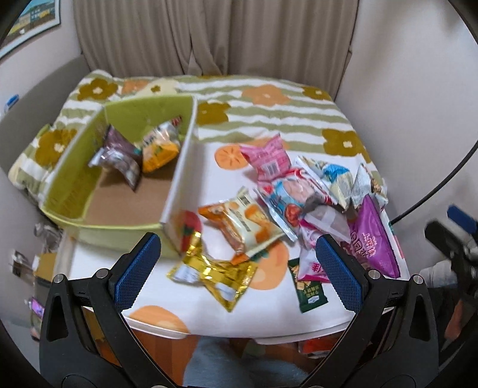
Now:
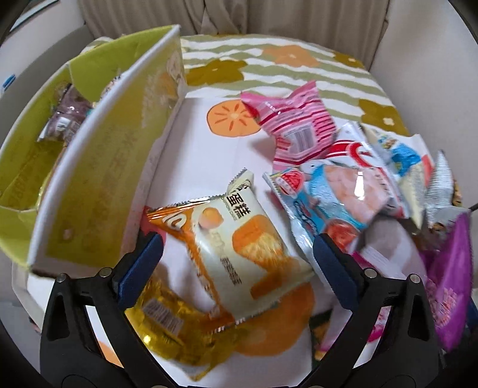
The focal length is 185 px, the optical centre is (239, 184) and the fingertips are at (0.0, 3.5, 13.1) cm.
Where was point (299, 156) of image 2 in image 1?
[270, 178]
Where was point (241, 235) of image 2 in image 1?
[248, 212]
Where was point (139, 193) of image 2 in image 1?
[184, 202]
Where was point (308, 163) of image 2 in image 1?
[275, 180]
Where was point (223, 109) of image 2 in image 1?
[224, 152]
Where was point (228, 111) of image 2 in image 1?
[227, 153]
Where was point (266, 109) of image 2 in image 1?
[253, 155]
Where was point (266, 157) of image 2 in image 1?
[253, 180]
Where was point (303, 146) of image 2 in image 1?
[272, 172]
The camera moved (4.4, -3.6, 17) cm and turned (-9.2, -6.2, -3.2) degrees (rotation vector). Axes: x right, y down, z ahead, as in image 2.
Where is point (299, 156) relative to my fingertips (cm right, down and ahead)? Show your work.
Match in image 1: (270, 178)
Lens distortion: small
Corrected for the turn = (270, 178) rotated by (9.2, 6.2, 3.2) degrees = (293, 150)
Disparity in x = 293 - 299 = -6 px, too small to triangulate
Depth ≈ 16.8 cm
Right of the camera ≈ 5.7 cm
Down from the camera ≈ -2.7 cm
From the fingertips = (right, down, depth) - fingertips = (5.7, -2.7, 16.8) - (0.0, 3.5, 13.1) = (5.7, -6.2, 3.7) cm
Would the fingertips close on that exact spot? no
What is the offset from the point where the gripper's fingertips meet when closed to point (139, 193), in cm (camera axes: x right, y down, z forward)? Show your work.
Match in image 1: (184, 202)
Lens distortion: too large to triangulate
Depth ≈ 18.5 cm
Right of the camera ≈ -11.1 cm
Down from the camera ≈ 1.1 cm
From the fingertips = (right, down, depth) - fingertips = (-11.1, 1.1, 18.5) - (0.0, 3.5, 13.1) = (-11.1, -2.4, 5.4) cm
Would the fingertips close on that exact spot? no
